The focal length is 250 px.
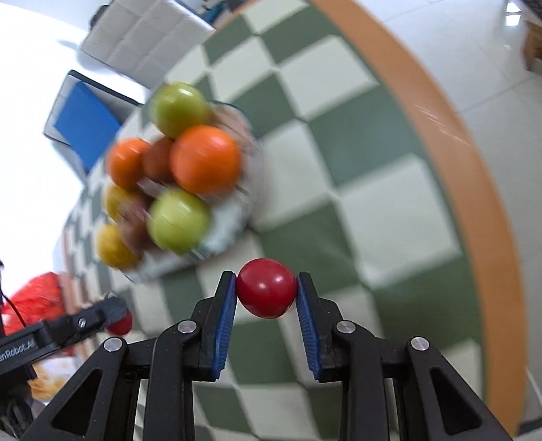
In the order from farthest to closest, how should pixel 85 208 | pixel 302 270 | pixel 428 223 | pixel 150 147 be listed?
pixel 85 208 > pixel 150 147 > pixel 302 270 > pixel 428 223

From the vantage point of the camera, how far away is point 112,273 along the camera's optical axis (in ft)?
1.24

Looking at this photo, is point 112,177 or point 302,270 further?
point 112,177

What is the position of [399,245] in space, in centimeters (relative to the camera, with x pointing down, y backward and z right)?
(1.8, -16.3, 9.3)

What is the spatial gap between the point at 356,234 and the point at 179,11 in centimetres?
93.8

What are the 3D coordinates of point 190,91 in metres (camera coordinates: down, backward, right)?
(-0.116, -0.195, -0.073)

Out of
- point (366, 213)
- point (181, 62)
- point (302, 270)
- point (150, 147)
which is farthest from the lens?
point (181, 62)

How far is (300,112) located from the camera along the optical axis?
211mm

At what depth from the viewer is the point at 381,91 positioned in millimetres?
173

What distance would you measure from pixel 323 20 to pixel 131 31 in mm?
849

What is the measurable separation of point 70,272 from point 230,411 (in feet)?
2.04

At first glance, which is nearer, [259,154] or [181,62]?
[259,154]

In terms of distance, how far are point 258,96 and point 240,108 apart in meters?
0.02

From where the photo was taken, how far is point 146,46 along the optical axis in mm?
694

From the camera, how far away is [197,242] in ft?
0.68

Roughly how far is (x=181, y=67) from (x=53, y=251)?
0.91 meters

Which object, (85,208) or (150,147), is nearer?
(150,147)

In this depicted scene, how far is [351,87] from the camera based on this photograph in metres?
0.19

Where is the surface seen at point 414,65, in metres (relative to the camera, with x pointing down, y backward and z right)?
(-0.130, -0.155, 0.124)

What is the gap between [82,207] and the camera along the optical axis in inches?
19.65

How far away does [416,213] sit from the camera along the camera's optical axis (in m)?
0.16

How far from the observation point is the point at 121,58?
692mm

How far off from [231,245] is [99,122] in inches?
37.00
